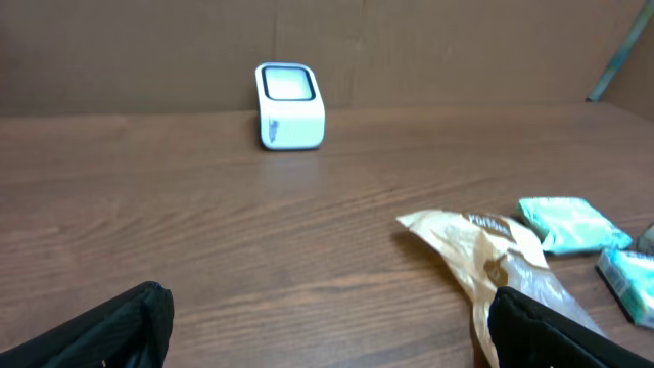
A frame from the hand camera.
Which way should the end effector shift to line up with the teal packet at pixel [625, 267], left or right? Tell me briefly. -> The answer is right.
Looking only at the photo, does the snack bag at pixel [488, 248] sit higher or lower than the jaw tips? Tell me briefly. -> The snack bag at pixel [488, 248] is higher in the photo.
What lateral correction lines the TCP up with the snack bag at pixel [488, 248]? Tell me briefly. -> It's 13.2cm to the right.
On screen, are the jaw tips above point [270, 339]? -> Yes.
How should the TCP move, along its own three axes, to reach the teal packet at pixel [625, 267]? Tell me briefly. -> It's 28.8cm to the right, 13.9cm down and 18.0cm forward.
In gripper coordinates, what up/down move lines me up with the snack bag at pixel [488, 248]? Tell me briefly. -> You'd move 9.3cm down.
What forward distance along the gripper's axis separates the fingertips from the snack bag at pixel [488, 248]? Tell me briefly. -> Approx. 14.9cm.
